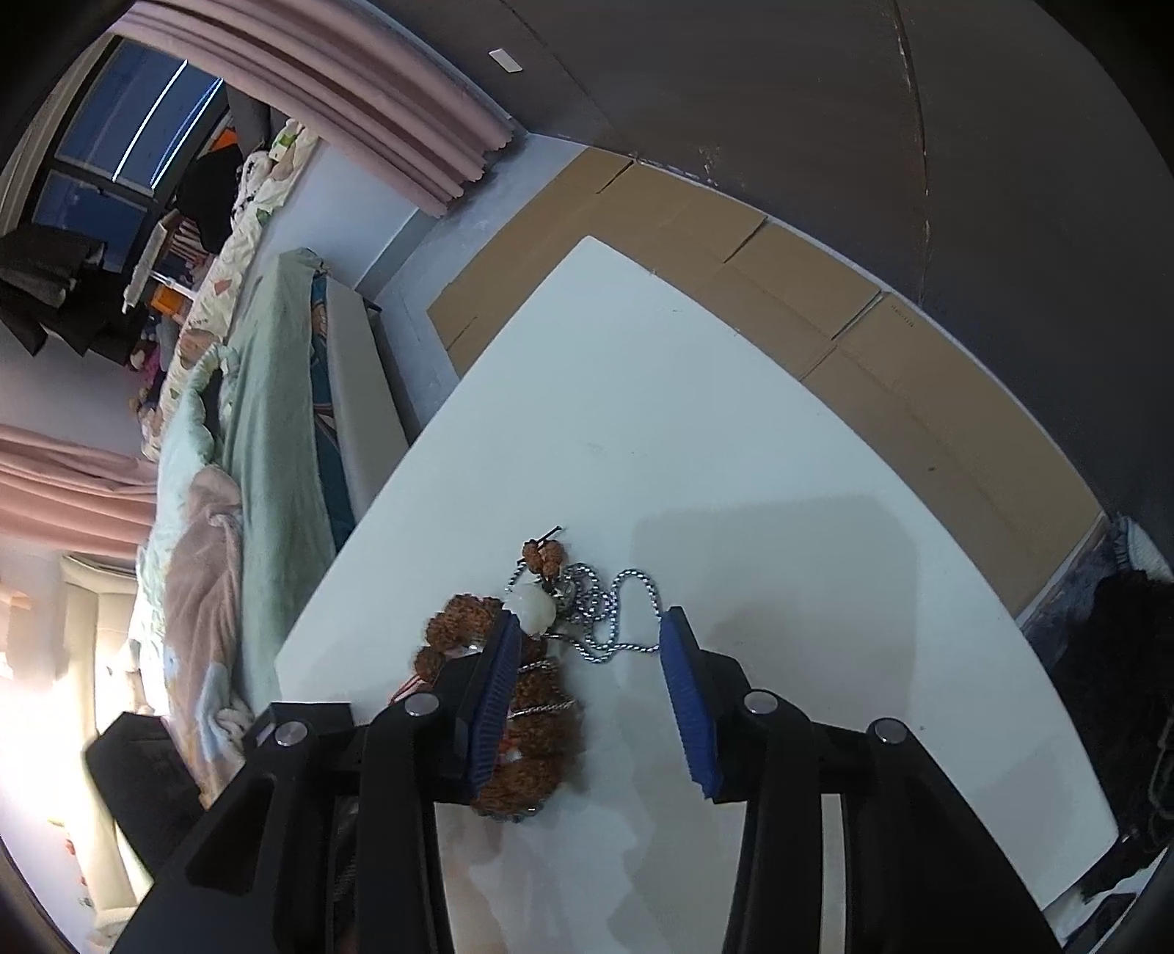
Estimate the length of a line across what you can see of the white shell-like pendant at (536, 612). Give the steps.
Actual span ≈ 1.8 cm
Opposite edges: (513, 590), (550, 626)
Apparent span = √((550 - 513)² + (626 - 590)²) = 52 px
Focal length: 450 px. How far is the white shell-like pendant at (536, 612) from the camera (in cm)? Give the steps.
Distance from the camera = focal length × actual span / apparent span = 450 × 1.8 / 52 = 15.6 cm
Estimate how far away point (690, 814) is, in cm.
12.9
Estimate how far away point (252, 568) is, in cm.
44.9
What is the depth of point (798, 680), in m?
0.121
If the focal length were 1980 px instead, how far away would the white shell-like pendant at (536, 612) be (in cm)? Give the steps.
Distance from the camera = focal length × actual span / apparent span = 1980 × 1.8 / 52 = 68.5 cm
